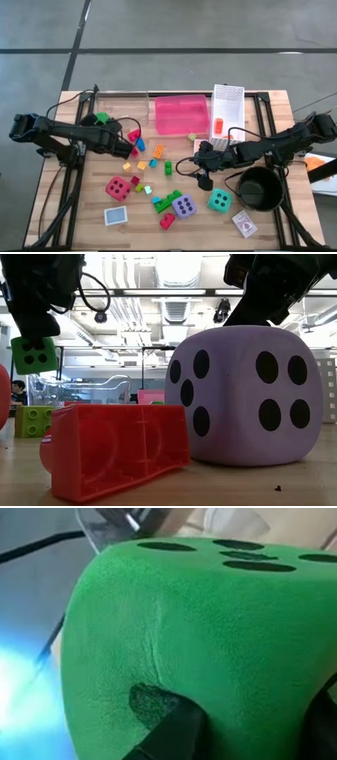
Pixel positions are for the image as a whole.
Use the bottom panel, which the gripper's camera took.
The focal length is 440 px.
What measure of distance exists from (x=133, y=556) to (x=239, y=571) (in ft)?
0.085

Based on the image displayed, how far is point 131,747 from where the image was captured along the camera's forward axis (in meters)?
0.111

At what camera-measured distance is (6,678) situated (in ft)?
9.010

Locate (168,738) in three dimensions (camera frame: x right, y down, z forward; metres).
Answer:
(0.000, 0.019, 0.079)

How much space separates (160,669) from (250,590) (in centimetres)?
2.7

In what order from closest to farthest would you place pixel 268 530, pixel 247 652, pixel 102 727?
pixel 247 652, pixel 102 727, pixel 268 530

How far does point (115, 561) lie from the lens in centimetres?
10.5

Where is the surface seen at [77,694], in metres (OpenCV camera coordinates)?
(-0.024, 0.016, 0.121)

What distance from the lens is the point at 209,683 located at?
0.088 meters

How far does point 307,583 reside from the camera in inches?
3.56

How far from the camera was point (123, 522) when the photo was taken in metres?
0.404

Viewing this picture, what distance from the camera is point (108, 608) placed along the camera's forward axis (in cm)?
10.6

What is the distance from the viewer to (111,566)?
4.15 inches

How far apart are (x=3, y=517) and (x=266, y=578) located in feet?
10.145

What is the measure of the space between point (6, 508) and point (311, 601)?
3.093 meters

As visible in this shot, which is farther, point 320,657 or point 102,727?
point 102,727

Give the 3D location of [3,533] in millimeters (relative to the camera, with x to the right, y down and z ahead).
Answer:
(-1034, -639, 2889)

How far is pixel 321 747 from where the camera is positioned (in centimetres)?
7.8

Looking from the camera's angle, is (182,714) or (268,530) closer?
(182,714)

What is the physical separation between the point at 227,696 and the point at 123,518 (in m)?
0.346

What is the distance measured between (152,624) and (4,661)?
2857mm

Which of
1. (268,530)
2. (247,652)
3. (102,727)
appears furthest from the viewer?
(268,530)
